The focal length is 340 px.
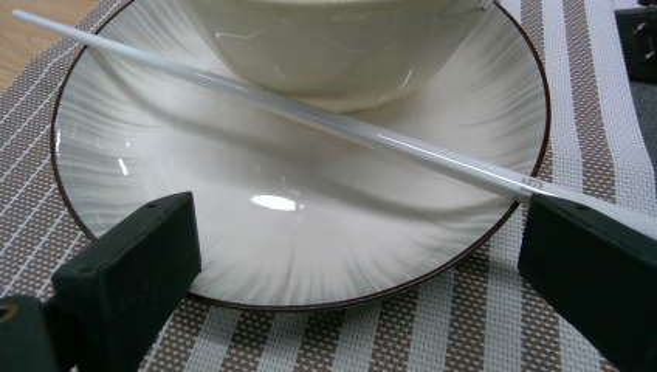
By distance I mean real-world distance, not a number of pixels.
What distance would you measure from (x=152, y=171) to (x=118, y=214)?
0.089 ft

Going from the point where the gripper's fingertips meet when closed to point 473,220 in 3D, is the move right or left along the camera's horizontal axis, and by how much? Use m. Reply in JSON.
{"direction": "right", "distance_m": 0.035}

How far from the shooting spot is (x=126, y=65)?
5.78 inches

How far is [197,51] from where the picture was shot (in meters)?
0.167

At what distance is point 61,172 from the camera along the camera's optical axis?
10.7cm

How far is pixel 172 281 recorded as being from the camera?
0.074 metres

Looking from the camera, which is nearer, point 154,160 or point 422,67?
point 422,67

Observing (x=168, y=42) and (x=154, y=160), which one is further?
(x=168, y=42)

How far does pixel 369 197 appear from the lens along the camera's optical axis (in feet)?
0.413

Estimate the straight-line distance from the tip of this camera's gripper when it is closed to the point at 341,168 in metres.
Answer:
0.026

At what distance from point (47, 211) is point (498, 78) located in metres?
0.192

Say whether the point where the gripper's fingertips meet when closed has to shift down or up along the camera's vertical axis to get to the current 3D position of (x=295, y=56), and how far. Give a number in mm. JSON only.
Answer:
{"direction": "up", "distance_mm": 45}

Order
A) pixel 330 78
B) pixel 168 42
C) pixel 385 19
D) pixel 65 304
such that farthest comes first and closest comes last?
pixel 168 42, pixel 330 78, pixel 385 19, pixel 65 304

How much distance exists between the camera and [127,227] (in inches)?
2.70

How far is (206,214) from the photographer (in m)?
0.124

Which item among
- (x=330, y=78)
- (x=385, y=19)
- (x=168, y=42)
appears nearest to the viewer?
(x=385, y=19)

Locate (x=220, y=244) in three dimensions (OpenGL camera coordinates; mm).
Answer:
(-36, -20, -115)

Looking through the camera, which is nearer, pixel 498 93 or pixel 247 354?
pixel 247 354

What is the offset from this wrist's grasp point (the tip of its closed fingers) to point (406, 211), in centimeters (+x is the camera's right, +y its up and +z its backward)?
(1.9, -0.1, -0.8)

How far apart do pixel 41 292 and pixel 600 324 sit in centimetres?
16.5

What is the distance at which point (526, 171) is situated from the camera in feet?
0.315

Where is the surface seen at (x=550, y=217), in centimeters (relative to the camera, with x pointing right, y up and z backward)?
(5.2, -0.7, -7.8)

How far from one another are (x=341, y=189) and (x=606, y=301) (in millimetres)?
83

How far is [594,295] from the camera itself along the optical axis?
69mm

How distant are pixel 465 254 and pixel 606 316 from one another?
3.0 centimetres

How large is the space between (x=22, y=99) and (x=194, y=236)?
0.159 m

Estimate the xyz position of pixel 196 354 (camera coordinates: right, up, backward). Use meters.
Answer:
(-0.042, -0.054, -0.108)
